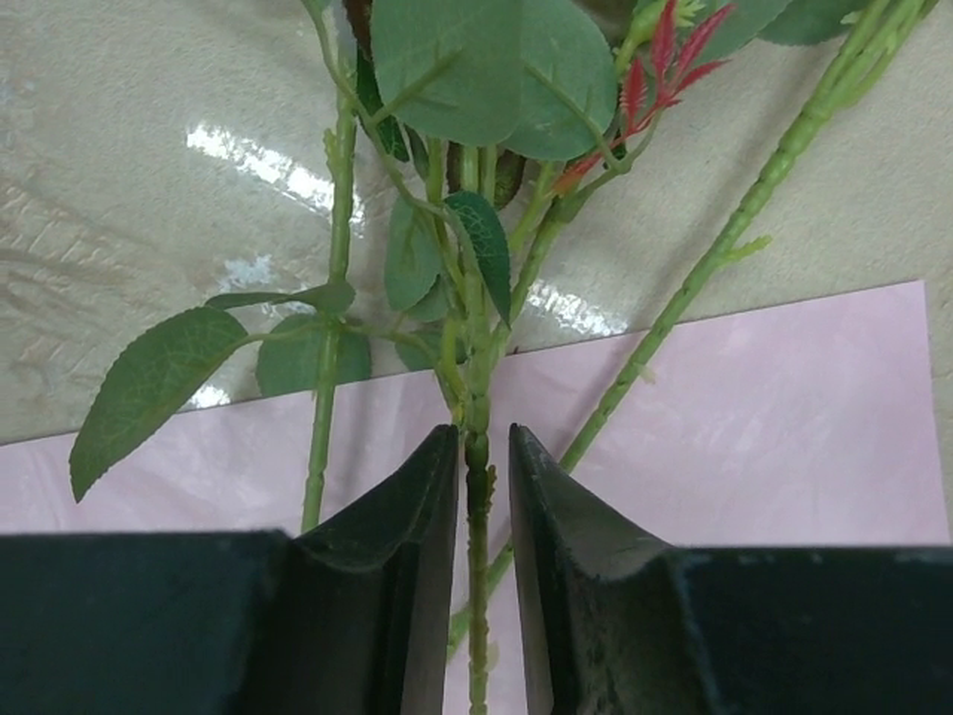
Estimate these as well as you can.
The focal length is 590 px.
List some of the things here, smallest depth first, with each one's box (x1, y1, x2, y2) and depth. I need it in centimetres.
1. clear plastic sheet: [0, 0, 953, 478], 16.6 cm
2. pink paper sheet: [0, 283, 950, 715], 18.0 cm

